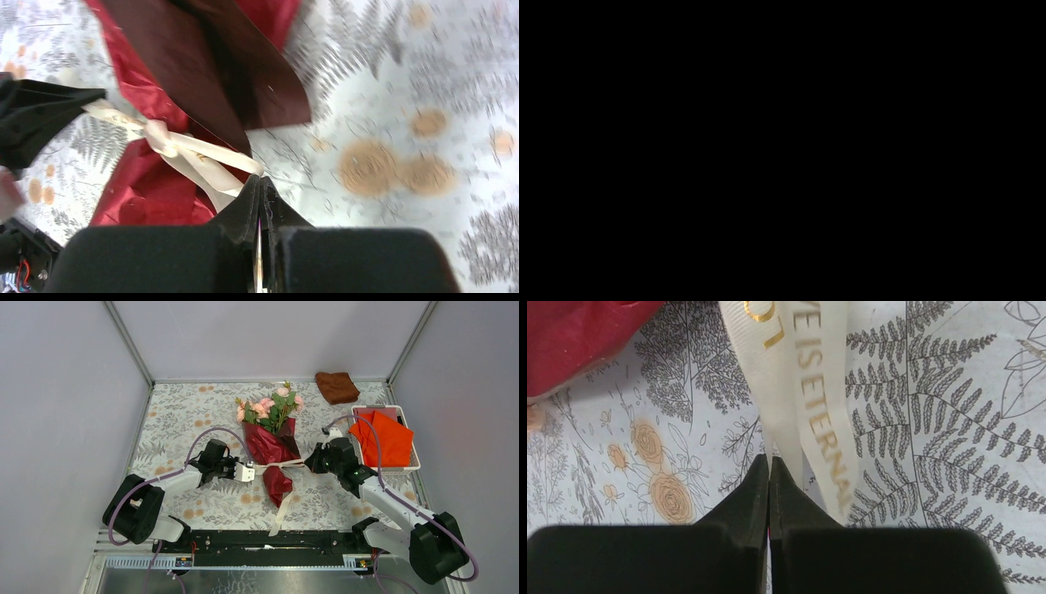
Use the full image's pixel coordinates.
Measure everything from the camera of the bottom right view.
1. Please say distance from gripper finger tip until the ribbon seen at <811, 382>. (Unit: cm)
4.5 cm
